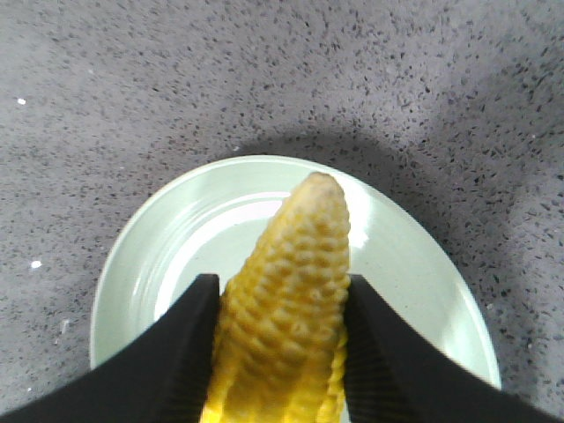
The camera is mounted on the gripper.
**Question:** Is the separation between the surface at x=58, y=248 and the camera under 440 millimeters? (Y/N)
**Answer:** Y.

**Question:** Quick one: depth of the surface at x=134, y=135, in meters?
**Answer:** The depth is 0.253 meters.

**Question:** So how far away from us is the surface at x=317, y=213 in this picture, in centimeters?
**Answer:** 10.5 centimeters from the camera.

